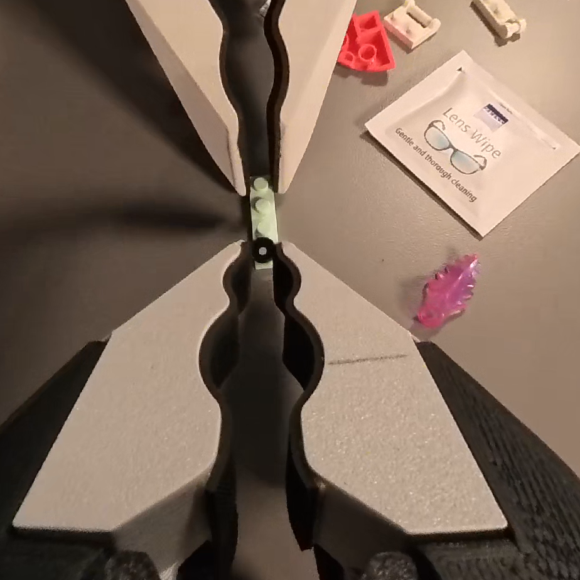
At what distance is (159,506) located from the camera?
0.216ft

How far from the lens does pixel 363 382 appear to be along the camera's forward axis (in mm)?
88

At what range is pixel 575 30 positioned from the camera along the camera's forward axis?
197mm

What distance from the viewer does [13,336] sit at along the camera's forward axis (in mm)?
151

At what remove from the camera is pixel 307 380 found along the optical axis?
4.15 inches

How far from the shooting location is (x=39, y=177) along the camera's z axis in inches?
6.68

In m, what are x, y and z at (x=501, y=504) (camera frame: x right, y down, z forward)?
(0.028, 0.029, 0.069)

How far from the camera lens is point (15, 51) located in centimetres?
18.8

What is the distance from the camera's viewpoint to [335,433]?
0.078 m

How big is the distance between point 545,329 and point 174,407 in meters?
0.122

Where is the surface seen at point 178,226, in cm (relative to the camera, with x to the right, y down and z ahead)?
(-3.7, -2.1, 16.5)

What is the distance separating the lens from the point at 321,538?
0.255 feet

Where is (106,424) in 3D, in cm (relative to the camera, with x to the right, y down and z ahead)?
(-2.9, 2.1, 7.8)
